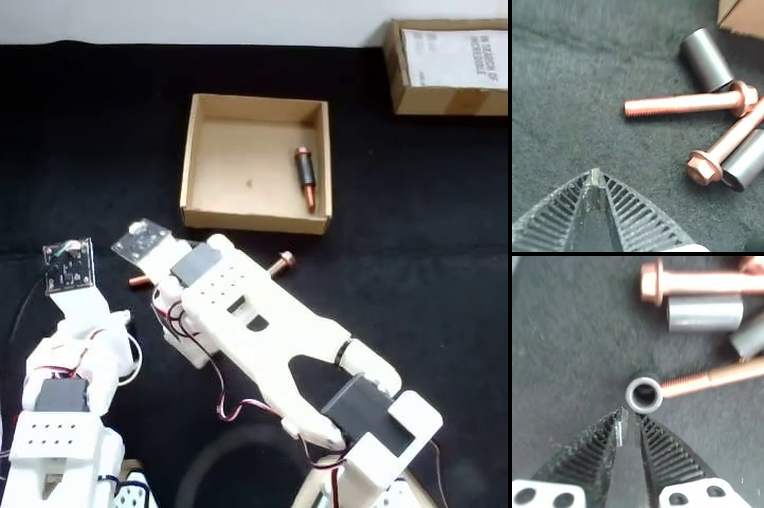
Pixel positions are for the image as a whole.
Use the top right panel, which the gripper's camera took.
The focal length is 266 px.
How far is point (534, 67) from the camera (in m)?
0.15
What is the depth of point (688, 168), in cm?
14.6
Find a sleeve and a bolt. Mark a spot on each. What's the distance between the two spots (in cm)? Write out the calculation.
Sleeve: pixel (705, 58), depth ≈ 15.3 cm
Bolt: pixel (686, 104), depth ≈ 15.1 cm
Gap in the image plane ≈ 2.9 cm
Depth gap = 15.3 − 15.1 = 0.2 cm
Total distance = √(gap in the image plane² + depth gap²) = √(2.9² + 0.2²) = 2.9 cm
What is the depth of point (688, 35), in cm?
17.0
